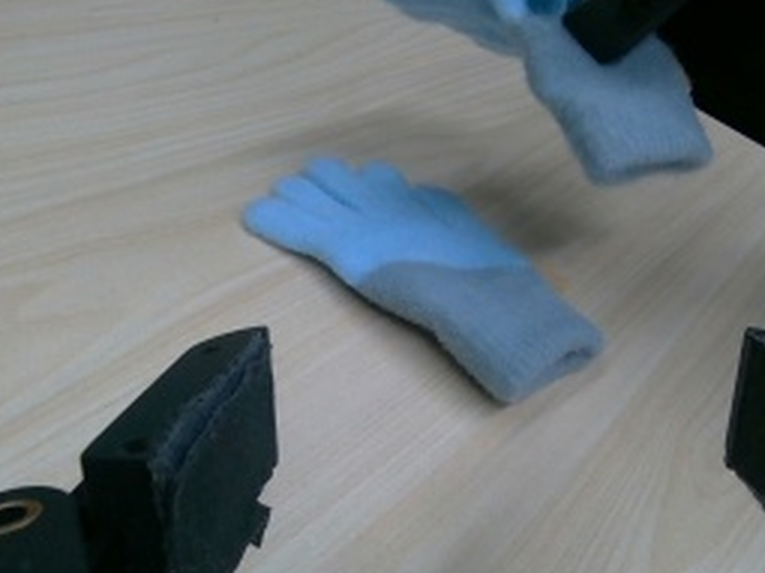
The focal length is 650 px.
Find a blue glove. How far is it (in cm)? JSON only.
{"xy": [397, 235], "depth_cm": 23.9}
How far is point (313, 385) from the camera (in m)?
0.197
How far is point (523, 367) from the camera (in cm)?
20.0
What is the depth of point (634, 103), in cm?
21.9
